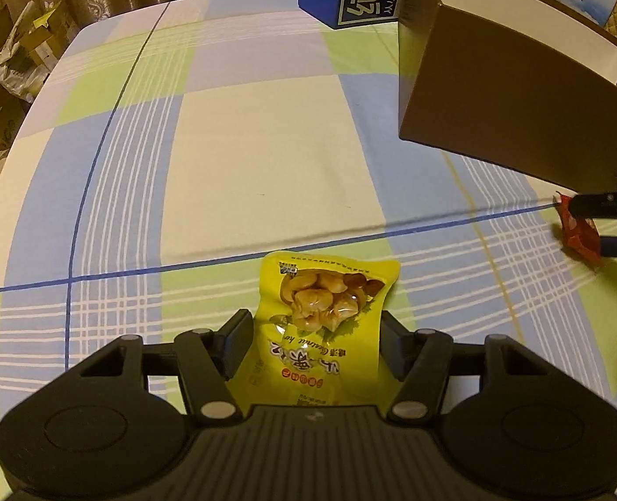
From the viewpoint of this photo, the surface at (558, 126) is eighteen centimetres away.
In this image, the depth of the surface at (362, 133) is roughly twenty-five centimetres.
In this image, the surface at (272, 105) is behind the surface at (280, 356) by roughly eleven centimetres.
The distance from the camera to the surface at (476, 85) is eighteen centimetres.
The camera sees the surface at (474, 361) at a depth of nine centimetres.
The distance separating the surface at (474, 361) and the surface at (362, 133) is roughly twenty centimetres.
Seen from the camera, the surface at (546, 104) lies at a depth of seventeen centimetres.
